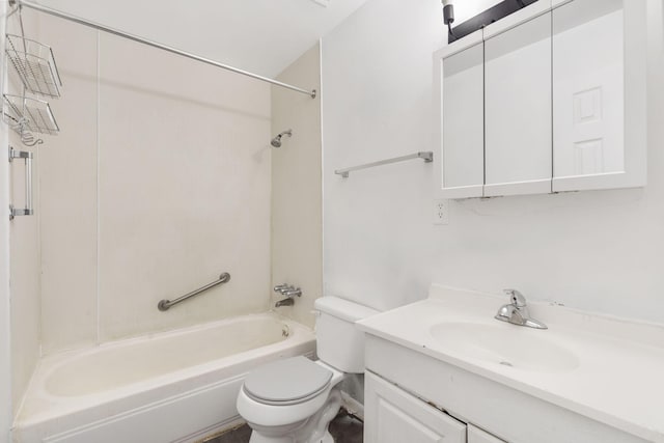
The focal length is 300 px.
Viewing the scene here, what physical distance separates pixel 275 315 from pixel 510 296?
1840 millimetres

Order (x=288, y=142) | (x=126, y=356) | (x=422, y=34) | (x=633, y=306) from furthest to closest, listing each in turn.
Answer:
(x=288, y=142) > (x=126, y=356) > (x=422, y=34) > (x=633, y=306)

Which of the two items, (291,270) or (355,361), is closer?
(355,361)

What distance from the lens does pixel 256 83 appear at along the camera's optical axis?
2.49 meters

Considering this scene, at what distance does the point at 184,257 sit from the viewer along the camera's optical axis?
2193 mm

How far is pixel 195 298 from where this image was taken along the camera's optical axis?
7.35ft

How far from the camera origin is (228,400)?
1.61m

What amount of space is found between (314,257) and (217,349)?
0.99 m

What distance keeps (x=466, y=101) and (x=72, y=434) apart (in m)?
2.11

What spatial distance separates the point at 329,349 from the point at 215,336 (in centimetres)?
102

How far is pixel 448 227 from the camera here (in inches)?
53.0

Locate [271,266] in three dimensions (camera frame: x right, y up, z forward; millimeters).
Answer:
(-522, -384, 2592)

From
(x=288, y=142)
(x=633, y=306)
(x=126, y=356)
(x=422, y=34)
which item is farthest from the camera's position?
(x=288, y=142)

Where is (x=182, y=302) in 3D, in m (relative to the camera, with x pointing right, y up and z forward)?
(-1.09, -0.59, 2.19)

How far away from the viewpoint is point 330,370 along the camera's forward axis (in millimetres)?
1455

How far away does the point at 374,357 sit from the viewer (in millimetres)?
1071

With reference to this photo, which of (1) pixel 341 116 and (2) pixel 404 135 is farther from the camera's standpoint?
(1) pixel 341 116

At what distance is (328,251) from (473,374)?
132cm

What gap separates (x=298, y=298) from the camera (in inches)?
90.0

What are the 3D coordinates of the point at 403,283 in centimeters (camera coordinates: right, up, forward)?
(36, -32, 154)

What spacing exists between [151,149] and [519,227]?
7.22 feet

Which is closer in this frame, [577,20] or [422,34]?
[577,20]

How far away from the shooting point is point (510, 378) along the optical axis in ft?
2.31
